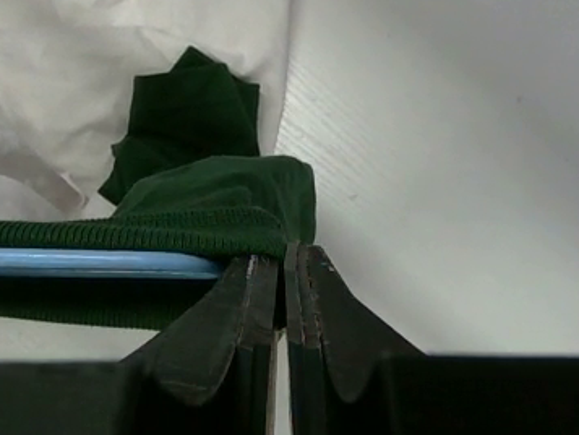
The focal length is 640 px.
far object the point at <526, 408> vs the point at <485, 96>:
the point at <485, 96>
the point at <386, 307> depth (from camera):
0.419 meters
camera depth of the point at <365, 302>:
0.417 meters
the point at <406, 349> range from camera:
0.086 meters
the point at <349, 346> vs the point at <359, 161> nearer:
the point at <349, 346>
